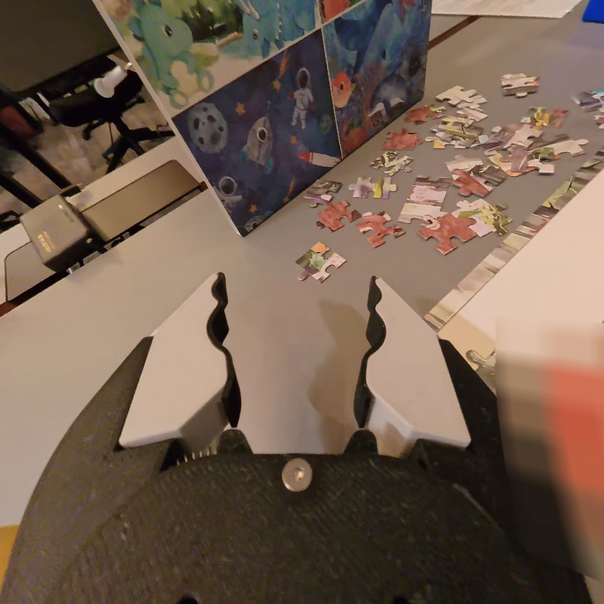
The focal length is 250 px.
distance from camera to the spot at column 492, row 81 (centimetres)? It's about 31.4cm away.
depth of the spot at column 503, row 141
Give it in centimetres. About 25.6cm from the camera.
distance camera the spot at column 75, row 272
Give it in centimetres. Roughly 28.7cm.
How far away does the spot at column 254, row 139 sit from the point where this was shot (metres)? It's 0.220m away.
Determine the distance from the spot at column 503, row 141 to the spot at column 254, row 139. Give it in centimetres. 24.8cm or so.
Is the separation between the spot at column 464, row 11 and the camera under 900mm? yes
